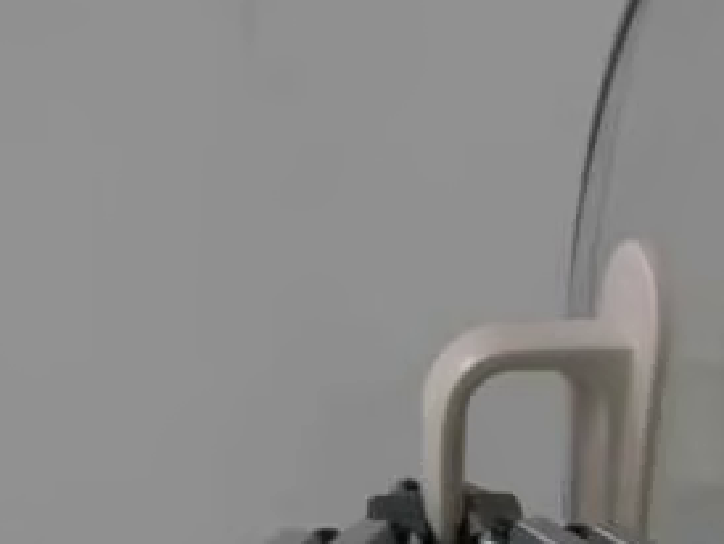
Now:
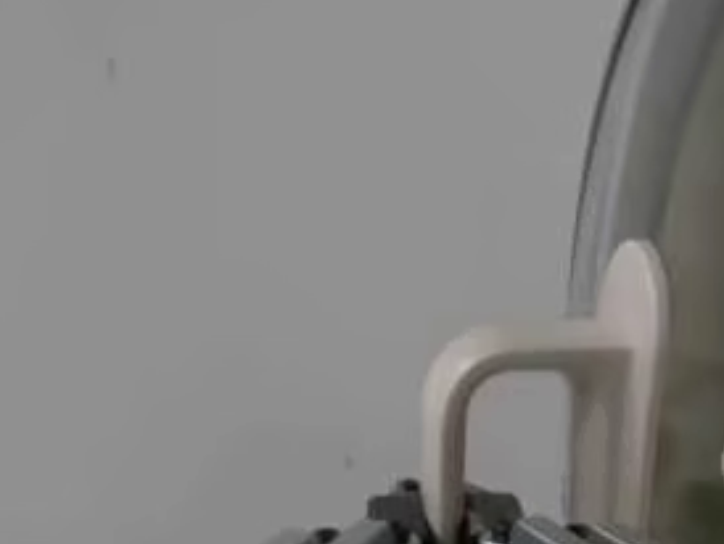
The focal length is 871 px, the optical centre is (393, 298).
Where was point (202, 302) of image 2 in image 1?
[318, 251]
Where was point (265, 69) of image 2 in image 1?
[394, 27]
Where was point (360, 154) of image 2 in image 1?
[482, 115]
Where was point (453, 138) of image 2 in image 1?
[575, 104]
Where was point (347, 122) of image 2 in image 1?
[471, 83]
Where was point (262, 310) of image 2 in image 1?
[376, 262]
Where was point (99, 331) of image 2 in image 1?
[218, 273]
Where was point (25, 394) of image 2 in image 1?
[145, 330]
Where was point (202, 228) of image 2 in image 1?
[323, 179]
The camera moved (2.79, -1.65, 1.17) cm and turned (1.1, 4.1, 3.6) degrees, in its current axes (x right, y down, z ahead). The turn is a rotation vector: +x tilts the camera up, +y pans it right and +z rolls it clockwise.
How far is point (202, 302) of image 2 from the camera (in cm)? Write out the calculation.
Same point in image 1: (318, 251)
Lens distortion: small
Without the rotation = (318, 251) rotated by (-1.1, -4.1, -3.6) degrees = (253, 274)
Disparity in x = 253 - 202 = 51 px
Pixels from centre = 253 - 393 = -140 px
Depth = (focal length * move right - pixels from centre * move ahead) / disparity = (871 * 2.79 - (-140) * 1.17) / 51 = (2430.09 - (-163.8)) / 51 = 2593.89 / 51 = 50.9 cm
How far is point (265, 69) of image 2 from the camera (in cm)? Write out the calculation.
Same point in image 1: (394, 27)
Lens distortion: small
Without the rotation = (394, 27) rotated by (-1.1, -4.1, -3.6) degrees = (315, 47)
Disparity in x = 315 - 265 = 50 px
Pixels from centre = 315 - 393 = -78 px
Depth = (focal length * move right - pixels from centre * move ahead) / disparity = (871 * 2.79 - (-78) * 1.17) / 50 = (2430.09 - (-91.26)) / 50 = 2521.35 / 50 = 50.4 cm
